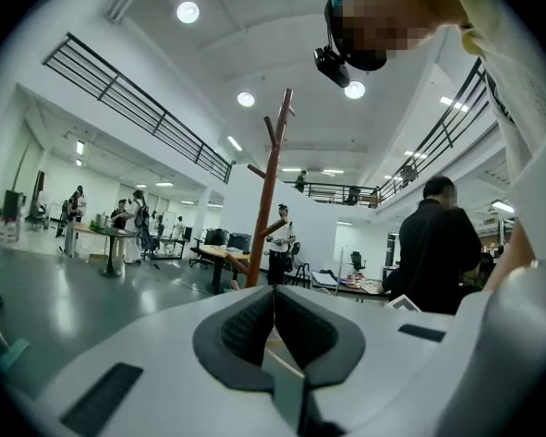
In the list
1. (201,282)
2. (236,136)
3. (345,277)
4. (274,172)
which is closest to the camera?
(274,172)

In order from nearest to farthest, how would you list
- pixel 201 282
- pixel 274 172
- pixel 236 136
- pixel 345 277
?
pixel 274 172
pixel 345 277
pixel 201 282
pixel 236 136

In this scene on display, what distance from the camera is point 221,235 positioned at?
12.677 ft

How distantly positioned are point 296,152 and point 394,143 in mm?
4790

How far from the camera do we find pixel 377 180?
6.728 m

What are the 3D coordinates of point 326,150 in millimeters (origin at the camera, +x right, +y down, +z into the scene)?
(2736, -3508, 6481)

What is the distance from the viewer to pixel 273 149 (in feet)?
1.333

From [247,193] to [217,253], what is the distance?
3272 mm

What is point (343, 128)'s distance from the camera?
4.880 meters

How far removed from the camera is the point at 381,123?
12.872 ft

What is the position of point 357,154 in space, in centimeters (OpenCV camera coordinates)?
(436.2, -328.7, 617.4)

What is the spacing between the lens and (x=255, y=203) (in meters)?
4.791

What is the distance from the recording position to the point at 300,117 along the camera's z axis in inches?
191.14

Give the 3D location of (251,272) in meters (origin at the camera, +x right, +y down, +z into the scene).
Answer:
(-0.057, 0.143, 0.357)

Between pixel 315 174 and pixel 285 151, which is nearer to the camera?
pixel 285 151

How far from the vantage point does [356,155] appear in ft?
20.556

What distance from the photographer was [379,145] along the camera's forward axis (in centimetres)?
485.7

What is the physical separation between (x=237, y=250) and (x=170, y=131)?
11.955 feet

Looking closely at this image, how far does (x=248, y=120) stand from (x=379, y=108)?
16.665 ft

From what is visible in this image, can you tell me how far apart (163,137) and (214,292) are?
4.107 metres

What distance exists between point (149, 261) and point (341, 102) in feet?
24.816

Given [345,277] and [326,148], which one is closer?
[345,277]

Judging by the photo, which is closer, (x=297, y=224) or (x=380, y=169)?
(x=297, y=224)
